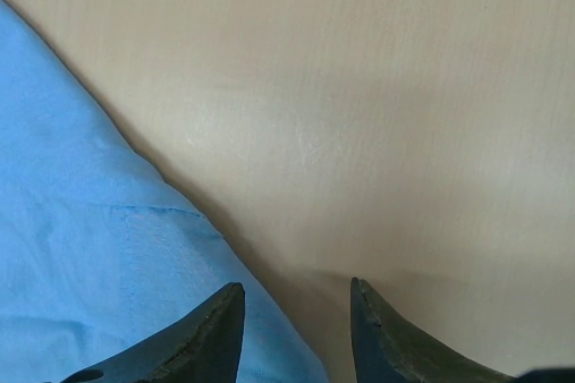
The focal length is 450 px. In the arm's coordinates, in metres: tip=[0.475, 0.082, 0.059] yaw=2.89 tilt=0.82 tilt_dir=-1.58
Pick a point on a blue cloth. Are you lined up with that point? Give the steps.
Blue cloth: pixel (78, 255)
Going straight down, the gripper lands at: (316, 276)
Gap right in the image ≈ -0.103 m
Gap up in the image ≈ 0.008 m
Image right, in the arm's axes = (cos(yaw), sin(yaw)) = (cos(2.89), sin(2.89)) = (-0.969, 0.249)
Image up, in the arm's axes = (-sin(yaw), cos(yaw)) = (-0.249, -0.969)
Move = gap right × image right + gap up × image up = -0.103 × (-0.969, 0.249) + 0.008 × (-0.249, -0.969) = (0.098, -0.033) m
Goal = tip + move = (0.475, 0.082) + (0.098, -0.033) = (0.573, 0.049) m
Length of the move = √(0.098² + (-0.033)²) = 0.103 m
Lined up (within 0.02 m)? 0.103 ≥ 0.02, so no
